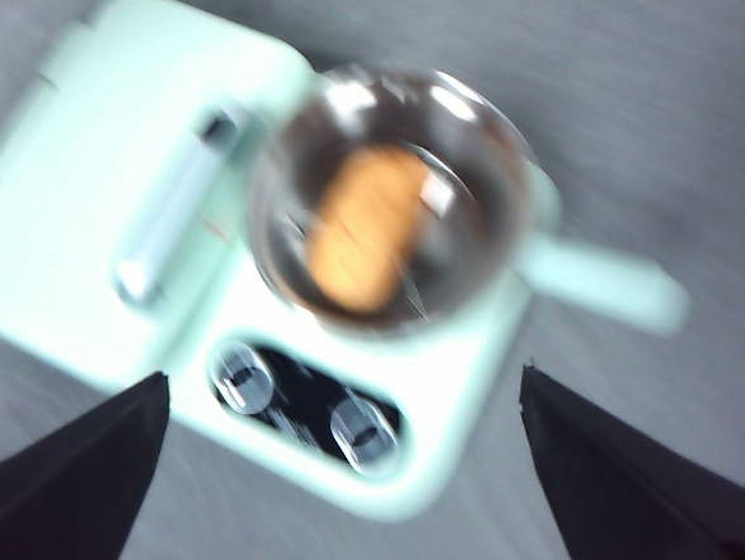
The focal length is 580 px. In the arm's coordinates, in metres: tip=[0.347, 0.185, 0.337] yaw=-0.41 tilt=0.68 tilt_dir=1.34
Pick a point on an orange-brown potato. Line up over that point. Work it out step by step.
Orange-brown potato: at (365, 227)
Going straight down, the gripper lands at: (400, 416)
Gap right in the picture ≈ -0.013 m
Gap up in the picture ≈ 0.093 m
Picture right, in the arm's axes = (cos(yaw), sin(yaw)) = (cos(-0.41), sin(-0.41)) = (0.917, -0.399)
Picture up, in the arm's axes = (-sin(yaw), cos(yaw)) = (0.399, 0.917)
Move = gap right × picture right + gap up × picture up = -0.013 × (0.917, -0.399) + 0.093 × (0.399, 0.917) = (0.025, 0.090) m
Goal = tip + move = (0.347, 0.185) + (0.025, 0.090) = (0.372, 0.275) m
Distance to move = √(0.025² + 0.090²) = 0.093 m
Lined up already (within 0.02 m)? 0.093 ≥ 0.02, so no
